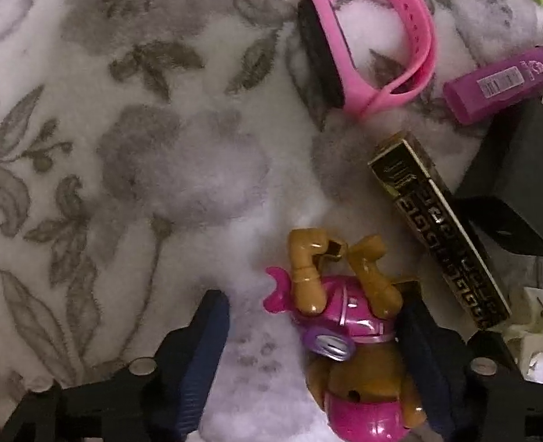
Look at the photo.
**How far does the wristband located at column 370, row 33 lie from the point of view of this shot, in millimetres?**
The camera sees the wristband located at column 370, row 33 at a depth of 125 mm.

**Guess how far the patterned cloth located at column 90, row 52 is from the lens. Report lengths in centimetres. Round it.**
From the viewpoint of this photo, the patterned cloth located at column 90, row 52 is 12 cm away.

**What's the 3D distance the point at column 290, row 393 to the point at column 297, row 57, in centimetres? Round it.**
The point at column 297, row 57 lies at a distance from the point at column 290, row 393 of about 13 cm.

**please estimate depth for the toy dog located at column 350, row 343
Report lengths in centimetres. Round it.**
Seen from the camera, the toy dog located at column 350, row 343 lies at a depth of 11 cm.

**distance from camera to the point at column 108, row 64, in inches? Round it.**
The point at column 108, row 64 sits 5 in from the camera.

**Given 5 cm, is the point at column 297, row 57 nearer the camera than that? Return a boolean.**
False

